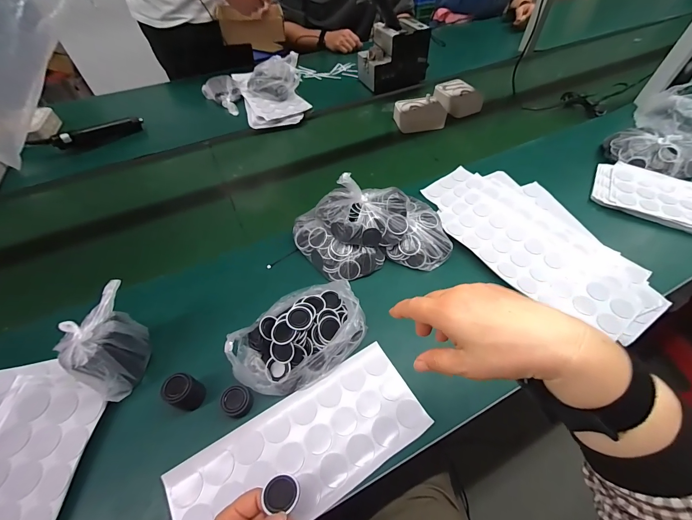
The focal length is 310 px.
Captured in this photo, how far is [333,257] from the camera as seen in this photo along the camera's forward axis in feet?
1.76

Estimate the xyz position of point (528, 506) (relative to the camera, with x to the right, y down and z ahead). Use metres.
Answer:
(0.507, 0.682, 0.838)

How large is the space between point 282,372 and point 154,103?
1.19 m

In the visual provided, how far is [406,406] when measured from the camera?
1.416 feet

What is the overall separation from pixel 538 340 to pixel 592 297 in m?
0.43

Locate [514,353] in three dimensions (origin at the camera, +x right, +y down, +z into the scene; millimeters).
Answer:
(118, 66, 212)

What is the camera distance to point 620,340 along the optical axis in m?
0.49

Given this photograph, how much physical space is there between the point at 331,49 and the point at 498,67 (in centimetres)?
59.7

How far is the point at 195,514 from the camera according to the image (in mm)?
370

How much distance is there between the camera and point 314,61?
119.5 cm

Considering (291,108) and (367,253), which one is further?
(291,108)

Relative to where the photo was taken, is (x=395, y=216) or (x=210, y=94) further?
(x=210, y=94)

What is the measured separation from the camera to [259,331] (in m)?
0.46

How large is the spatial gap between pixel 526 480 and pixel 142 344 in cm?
104.7

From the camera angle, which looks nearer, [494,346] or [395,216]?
[494,346]

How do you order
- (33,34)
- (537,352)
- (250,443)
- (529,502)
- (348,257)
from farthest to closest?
(529,502), (348,257), (250,443), (33,34), (537,352)

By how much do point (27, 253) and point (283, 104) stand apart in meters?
0.69

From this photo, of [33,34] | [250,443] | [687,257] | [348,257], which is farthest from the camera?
[687,257]

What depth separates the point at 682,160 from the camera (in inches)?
26.10

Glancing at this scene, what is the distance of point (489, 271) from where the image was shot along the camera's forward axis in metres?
0.57

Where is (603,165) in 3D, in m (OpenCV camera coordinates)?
(0.603, -0.219, 0.710)

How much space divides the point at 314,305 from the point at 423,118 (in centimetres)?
62.6

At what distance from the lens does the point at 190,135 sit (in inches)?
49.81
